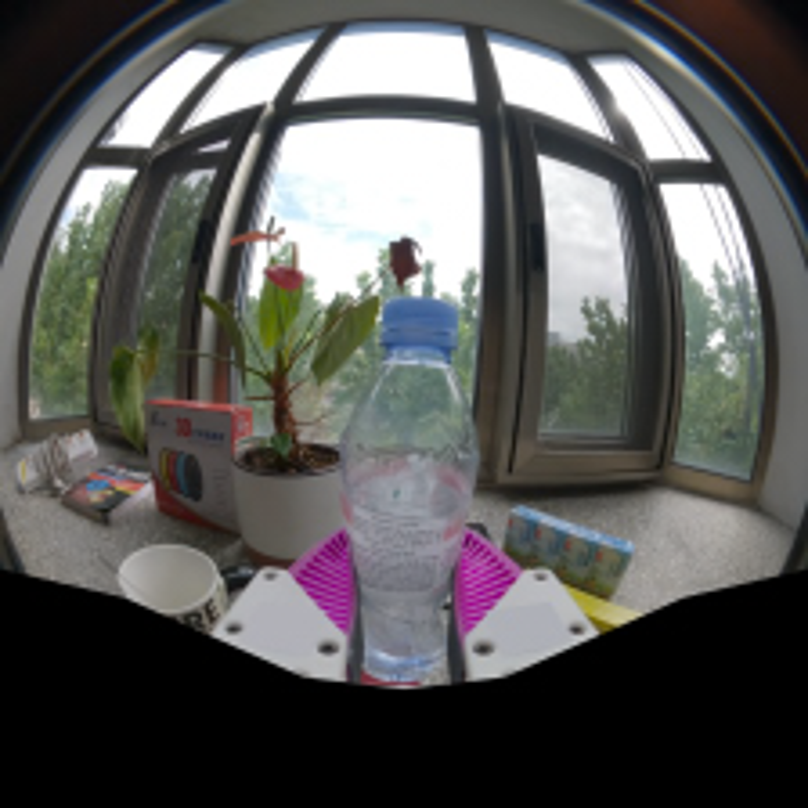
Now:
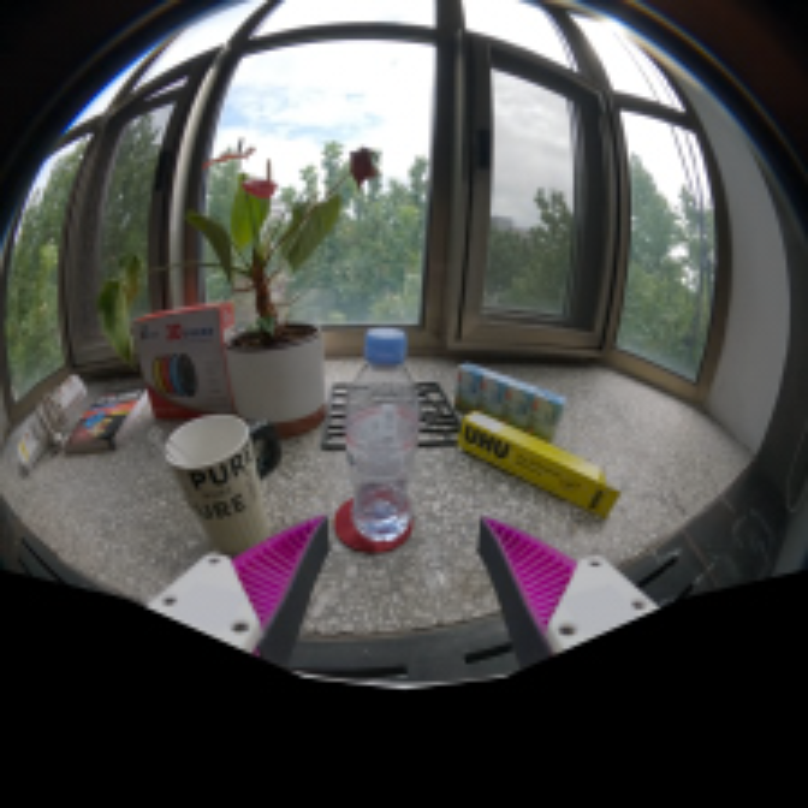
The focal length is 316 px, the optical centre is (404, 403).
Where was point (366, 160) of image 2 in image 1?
[408, 253]
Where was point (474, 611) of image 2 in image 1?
out of view
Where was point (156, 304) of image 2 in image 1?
[182, 389]
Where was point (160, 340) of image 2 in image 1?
[168, 432]
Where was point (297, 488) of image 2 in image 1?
hidden
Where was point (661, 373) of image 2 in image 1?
[718, 481]
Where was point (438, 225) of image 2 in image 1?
[490, 340]
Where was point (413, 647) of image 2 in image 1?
out of view
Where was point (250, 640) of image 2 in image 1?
on the gripper
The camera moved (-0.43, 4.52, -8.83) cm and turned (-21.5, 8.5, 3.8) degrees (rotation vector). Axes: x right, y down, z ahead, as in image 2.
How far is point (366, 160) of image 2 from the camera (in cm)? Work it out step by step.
Match in image 1: (408, 253)
Lens distortion: too large to triangulate
Estimated depth: about 36.9 cm
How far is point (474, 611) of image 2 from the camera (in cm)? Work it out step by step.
Match in image 1: out of view, so can't triangulate
Estimated depth: about 24.3 cm
